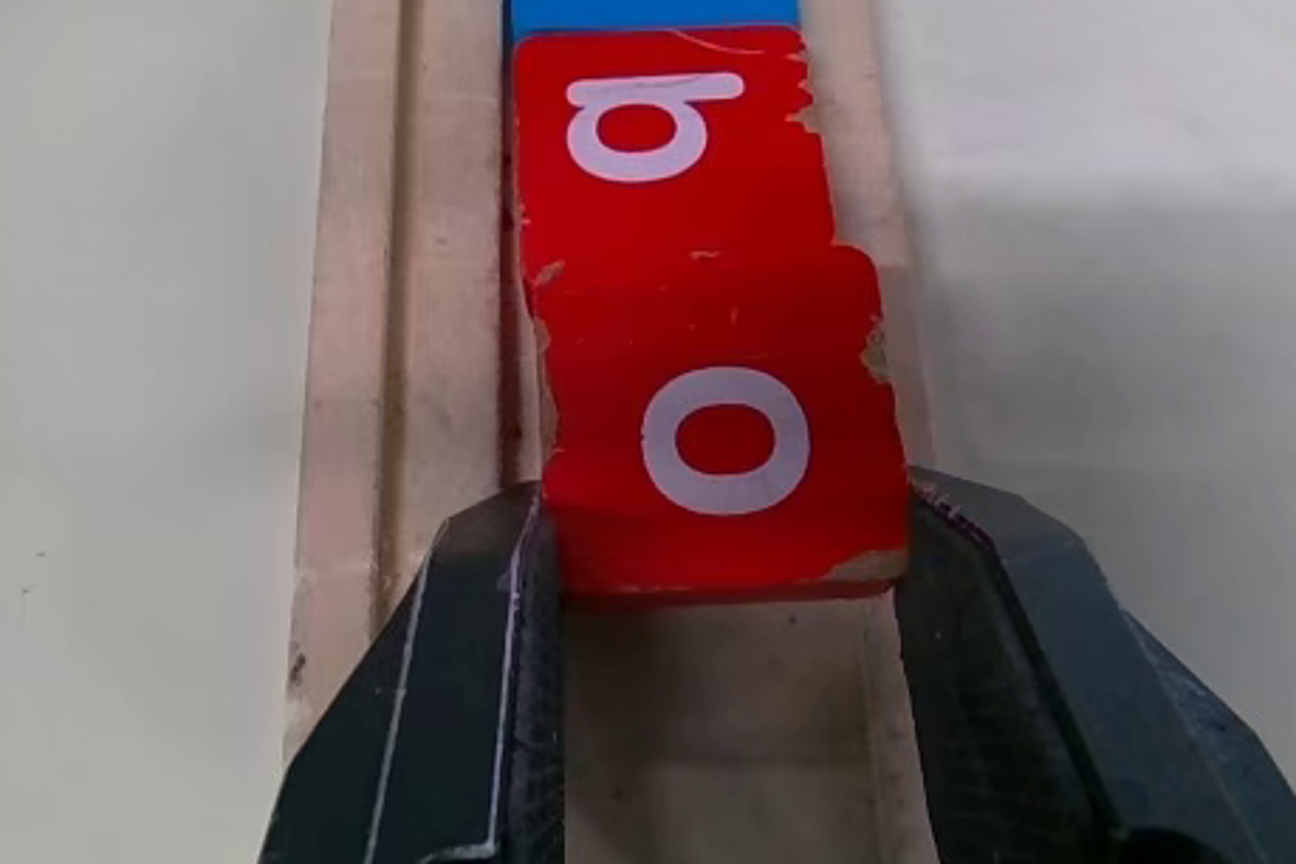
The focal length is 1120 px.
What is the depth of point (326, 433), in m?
0.11
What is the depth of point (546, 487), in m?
0.09
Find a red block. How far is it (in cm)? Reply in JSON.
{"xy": [662, 142], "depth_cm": 10.7}
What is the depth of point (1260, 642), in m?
0.11
